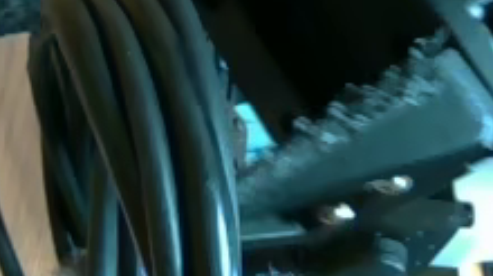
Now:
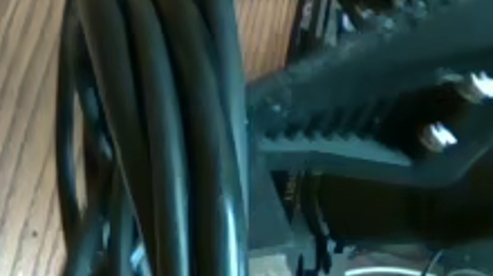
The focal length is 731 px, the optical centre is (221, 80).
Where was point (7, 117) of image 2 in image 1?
out of view
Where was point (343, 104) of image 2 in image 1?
moved
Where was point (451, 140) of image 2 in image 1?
moved
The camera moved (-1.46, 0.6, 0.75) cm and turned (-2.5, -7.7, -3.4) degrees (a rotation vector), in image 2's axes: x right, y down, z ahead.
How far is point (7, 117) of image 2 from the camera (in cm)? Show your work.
Same point in image 1: out of view, so can't triangulate
Depth ≈ 28.1 cm
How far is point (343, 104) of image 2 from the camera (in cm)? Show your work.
Same point in image 1: it moved, so can't triangulate
Depth ≈ 14.3 cm
